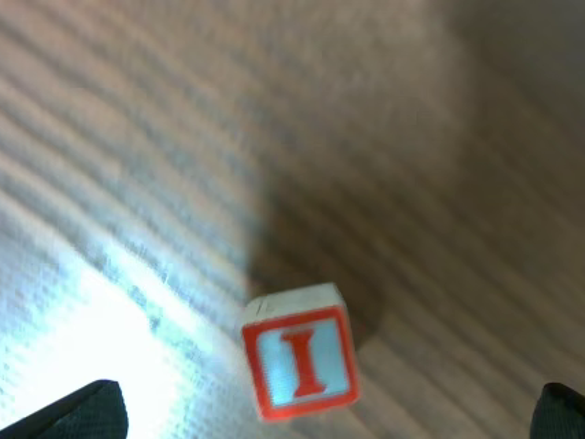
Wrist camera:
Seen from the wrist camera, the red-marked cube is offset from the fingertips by 0.007 m to the left.
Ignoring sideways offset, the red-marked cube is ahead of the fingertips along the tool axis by 0.032 m.
